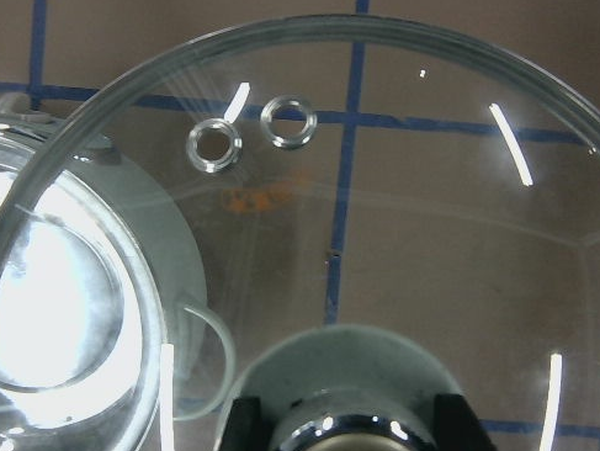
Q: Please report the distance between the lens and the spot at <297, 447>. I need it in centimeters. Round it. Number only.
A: 13
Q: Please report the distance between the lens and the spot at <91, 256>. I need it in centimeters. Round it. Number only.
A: 37
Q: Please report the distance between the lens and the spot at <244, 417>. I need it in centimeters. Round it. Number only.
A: 14
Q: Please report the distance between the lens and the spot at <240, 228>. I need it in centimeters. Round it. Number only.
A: 44
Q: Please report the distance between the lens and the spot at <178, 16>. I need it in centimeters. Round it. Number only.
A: 43
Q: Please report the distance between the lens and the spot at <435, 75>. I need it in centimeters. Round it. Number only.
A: 43
